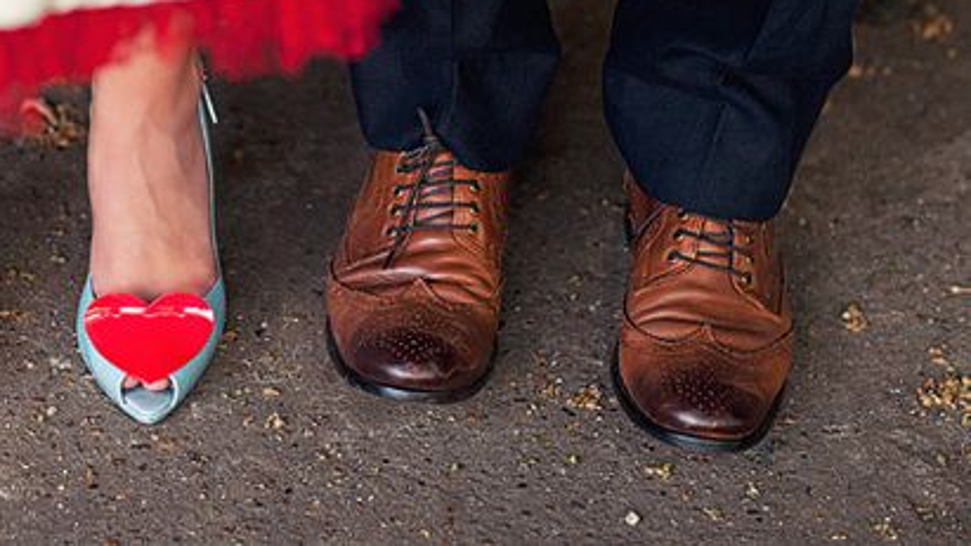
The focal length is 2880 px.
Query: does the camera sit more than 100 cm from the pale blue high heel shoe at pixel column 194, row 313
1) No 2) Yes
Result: 2
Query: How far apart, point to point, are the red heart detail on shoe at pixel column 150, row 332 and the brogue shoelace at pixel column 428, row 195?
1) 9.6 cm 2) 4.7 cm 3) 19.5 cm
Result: 3
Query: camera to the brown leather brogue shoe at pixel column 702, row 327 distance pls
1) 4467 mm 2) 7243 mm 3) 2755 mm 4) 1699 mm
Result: 4
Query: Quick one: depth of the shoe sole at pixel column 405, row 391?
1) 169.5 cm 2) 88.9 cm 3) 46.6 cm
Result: 1
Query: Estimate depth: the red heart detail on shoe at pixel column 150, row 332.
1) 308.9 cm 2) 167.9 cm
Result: 2
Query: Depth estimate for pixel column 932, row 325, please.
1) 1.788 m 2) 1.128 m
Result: 1
